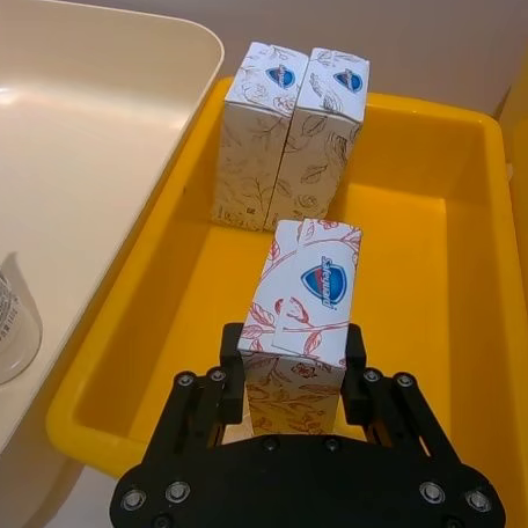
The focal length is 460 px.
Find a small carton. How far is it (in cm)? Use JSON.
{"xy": [329, 108], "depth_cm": 22.6}
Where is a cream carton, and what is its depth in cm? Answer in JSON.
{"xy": [293, 336], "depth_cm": 15.1}
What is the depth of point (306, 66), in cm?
25.2
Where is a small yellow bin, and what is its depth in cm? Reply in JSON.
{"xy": [438, 310], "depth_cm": 27.4}
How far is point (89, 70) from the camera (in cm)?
37.6
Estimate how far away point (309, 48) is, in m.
0.33
